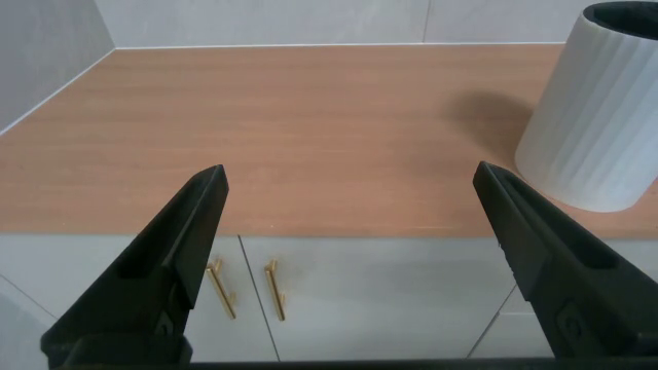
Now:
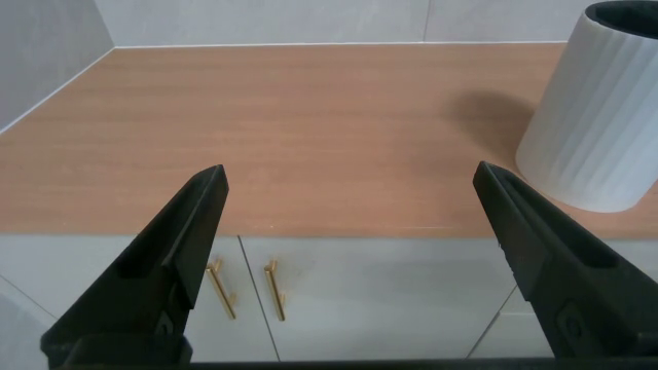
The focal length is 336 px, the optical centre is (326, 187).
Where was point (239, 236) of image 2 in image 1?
[239, 236]
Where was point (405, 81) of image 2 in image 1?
[405, 82]
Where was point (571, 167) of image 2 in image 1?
[570, 166]
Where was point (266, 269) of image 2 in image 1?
[267, 269]
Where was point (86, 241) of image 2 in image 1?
[87, 240]
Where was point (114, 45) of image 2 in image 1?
[115, 46]
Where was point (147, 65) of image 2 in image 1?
[147, 66]
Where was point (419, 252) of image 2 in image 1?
[419, 252]
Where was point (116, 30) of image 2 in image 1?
[117, 31]
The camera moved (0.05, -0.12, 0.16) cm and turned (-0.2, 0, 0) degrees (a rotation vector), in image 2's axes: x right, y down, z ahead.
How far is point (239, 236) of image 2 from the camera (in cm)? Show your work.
Match in image 1: (239, 236)
Lens distortion: small
Corrected for the turn = (239, 236) rotated by (0.2, 0, 0) degrees = (239, 235)
Parallax in y = 235 - 236 = -1 px, too small to triangulate
Estimated depth ≈ 37.8 cm
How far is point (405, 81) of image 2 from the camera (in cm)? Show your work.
Match in image 1: (405, 82)
Lens distortion: small
Corrected for the turn = (405, 82) rotated by (0.2, 0, 0) degrees = (405, 81)
Parallax in x = 405 - 405 = 0 px, too small to triangulate
Estimated depth ≈ 64.3 cm
